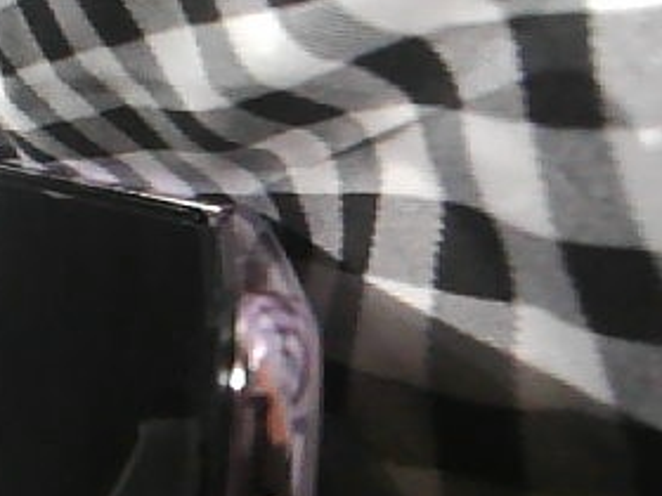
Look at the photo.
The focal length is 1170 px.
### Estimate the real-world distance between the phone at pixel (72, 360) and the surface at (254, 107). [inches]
3.0 in

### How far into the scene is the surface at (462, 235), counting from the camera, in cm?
11.2 cm

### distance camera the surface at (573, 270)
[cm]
10.0 cm

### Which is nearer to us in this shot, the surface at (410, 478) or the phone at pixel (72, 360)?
The surface at (410, 478)

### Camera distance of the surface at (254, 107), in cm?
12.6 cm

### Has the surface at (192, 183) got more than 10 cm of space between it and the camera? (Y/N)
Y

